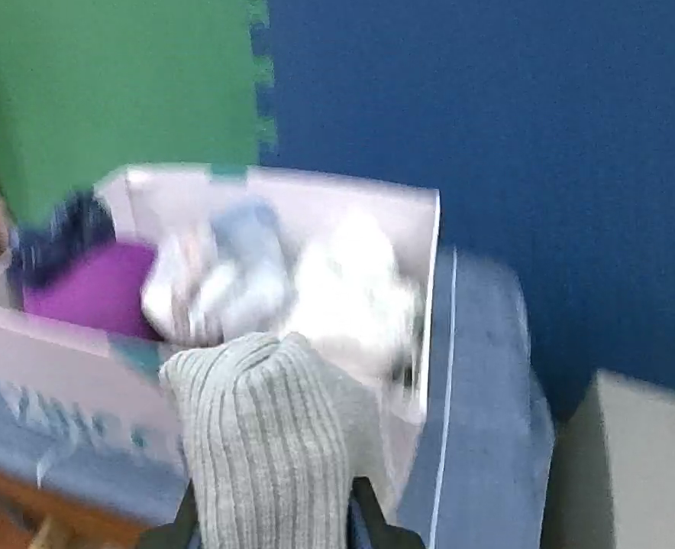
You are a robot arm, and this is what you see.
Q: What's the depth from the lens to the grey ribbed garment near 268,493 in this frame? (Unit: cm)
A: 8.9 centimeters
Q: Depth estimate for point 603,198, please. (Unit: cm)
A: 46.2 centimeters
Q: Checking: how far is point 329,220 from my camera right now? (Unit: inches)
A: 16.1 inches
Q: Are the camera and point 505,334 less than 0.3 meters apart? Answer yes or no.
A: No
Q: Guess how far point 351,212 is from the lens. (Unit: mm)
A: 399 millimeters
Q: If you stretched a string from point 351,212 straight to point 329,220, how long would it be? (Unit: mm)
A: 22 millimeters
